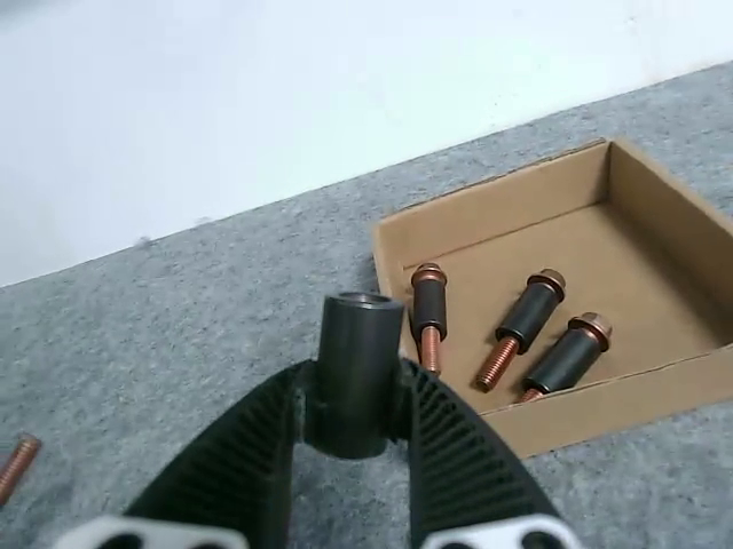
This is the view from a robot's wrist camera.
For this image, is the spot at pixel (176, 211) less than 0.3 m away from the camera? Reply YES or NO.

NO

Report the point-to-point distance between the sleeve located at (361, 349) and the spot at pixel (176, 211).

0.399 m

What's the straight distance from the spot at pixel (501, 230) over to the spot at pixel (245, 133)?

0.234 m

